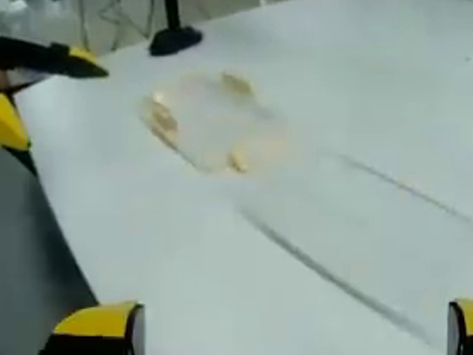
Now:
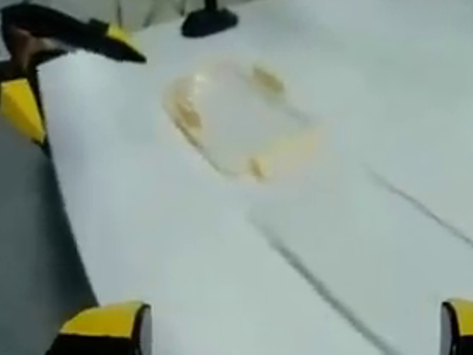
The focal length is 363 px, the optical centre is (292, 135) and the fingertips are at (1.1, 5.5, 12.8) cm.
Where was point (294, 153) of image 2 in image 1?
[269, 147]
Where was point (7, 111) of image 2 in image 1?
out of view
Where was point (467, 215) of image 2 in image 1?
[442, 189]
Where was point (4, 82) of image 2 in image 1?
out of view
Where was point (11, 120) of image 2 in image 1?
out of view
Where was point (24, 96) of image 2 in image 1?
[4, 108]
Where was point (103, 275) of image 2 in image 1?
[98, 271]
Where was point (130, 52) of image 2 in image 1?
[94, 68]
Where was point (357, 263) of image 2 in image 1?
[343, 239]
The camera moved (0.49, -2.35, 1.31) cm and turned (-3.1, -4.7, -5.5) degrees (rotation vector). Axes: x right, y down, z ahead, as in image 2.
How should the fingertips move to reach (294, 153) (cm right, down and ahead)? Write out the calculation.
Same point in image 1: (269, 147)
Lens distortion: small
With the camera's turn undone = (269, 147) rotated by (3.1, 4.7, 5.5) degrees = (299, 127)
Parallax in y = 127 - 153 = -26 px
Pixels from centre = 127 - 135 = -8 px
Depth = (focal length × move down - pixels from centre × move ahead) / parallax = (363 × (-2.35) - (-8) × 1.31) / (-26) = (-853.05 - (-10.48)) / (-26) = -842.57 / (-26) = 32.4 cm
Right of the camera = (x - centre x) × depth / focal length = (294 - 292) × 32.4 / 363 = 0.2 cm
Down from the camera = (y - centre y) × depth / focal length = (153 - 135) × 32.4 / 363 = 1.6 cm
Offset = (right, down, depth) - fingertips = (0.2, 1.6, 32.4) - (1.1, 5.5, 12.8) = (-0.9, -3.9, 19.6) cm
Between the fingers? no
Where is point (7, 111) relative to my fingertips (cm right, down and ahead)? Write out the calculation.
Same point in image 1: out of view, so can't triangulate
Depth ≈ 19.5 cm
Right of the camera ≈ -19.8 cm
Down from the camera ≈ -1.7 cm
Offset = (right, down, depth) - fingertips = (-19.8, -1.7, 19.5) - (1.1, 5.5, 12.8) = (-20.9, -7.2, 6.7) cm
Between the fingers? no
